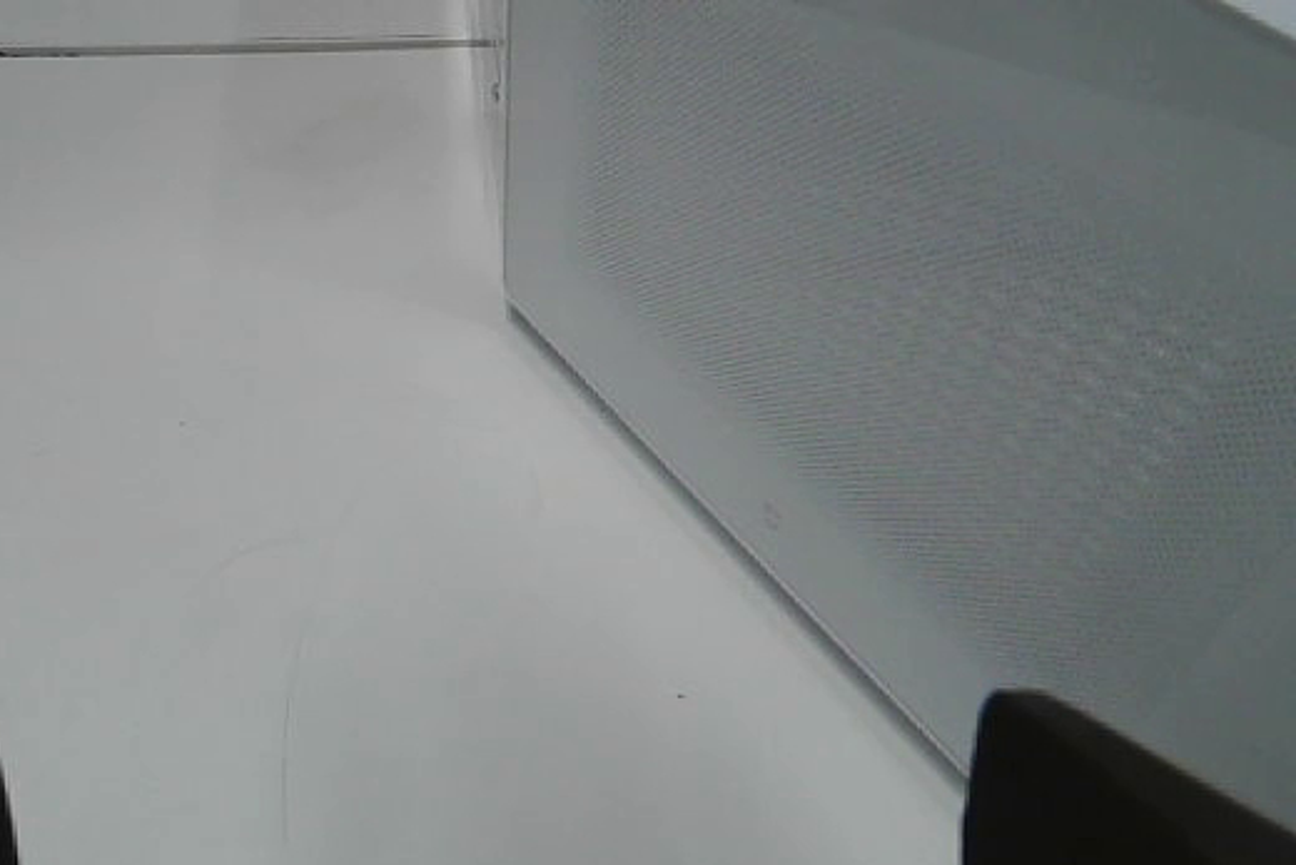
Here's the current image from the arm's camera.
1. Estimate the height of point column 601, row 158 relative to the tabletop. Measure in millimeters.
111 mm.
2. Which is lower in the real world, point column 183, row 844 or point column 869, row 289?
Point column 183, row 844.
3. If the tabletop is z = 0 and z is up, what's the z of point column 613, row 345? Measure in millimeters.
39 mm.
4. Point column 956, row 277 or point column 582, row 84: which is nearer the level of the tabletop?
Point column 582, row 84.
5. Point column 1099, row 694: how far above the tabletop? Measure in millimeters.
83 mm.
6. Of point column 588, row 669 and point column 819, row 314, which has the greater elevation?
Point column 819, row 314.
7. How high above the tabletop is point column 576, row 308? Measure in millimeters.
40 mm.
